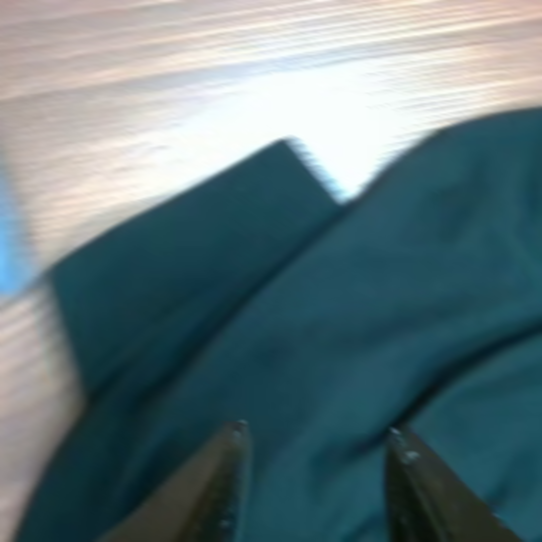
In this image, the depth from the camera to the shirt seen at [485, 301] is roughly 12 inches.
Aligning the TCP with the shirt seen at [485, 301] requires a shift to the right.
